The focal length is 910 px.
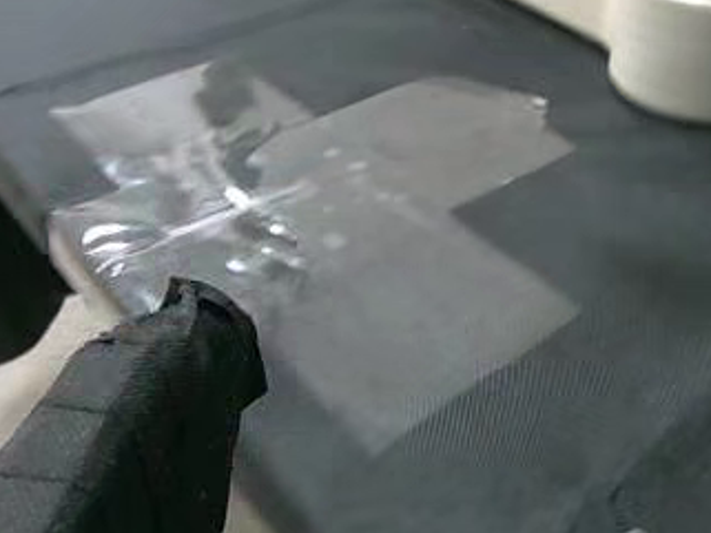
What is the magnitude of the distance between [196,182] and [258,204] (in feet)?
0.063

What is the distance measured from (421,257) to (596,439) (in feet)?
0.202

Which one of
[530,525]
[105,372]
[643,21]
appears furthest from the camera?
[643,21]

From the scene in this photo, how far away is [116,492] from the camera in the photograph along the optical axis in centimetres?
7.4

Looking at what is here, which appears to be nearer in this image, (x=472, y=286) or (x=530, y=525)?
(x=530, y=525)

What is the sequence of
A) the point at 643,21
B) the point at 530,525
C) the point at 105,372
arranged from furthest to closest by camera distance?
the point at 643,21 > the point at 530,525 > the point at 105,372

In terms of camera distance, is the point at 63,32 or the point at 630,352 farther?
the point at 63,32

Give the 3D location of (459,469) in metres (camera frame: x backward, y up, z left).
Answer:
(-0.155, -0.035, -0.018)

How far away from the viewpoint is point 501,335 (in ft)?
0.585

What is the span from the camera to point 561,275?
7.52 inches

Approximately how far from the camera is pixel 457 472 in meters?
0.155

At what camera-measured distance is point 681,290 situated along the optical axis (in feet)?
0.606

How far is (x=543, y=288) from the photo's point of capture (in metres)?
0.188

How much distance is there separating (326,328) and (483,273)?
36 mm

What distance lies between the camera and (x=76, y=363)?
85 millimetres

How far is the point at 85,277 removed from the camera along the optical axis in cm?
21.7

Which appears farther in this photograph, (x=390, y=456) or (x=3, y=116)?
(x=3, y=116)

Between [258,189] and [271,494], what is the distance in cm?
8.9

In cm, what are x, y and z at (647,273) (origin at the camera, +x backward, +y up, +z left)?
(-19.0, -0.2, -6.4)

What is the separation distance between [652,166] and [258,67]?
0.124 meters

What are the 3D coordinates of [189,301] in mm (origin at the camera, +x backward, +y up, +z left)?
(-96, -4, 17)

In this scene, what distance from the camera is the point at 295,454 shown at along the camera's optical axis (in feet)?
0.536

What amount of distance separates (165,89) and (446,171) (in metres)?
0.093
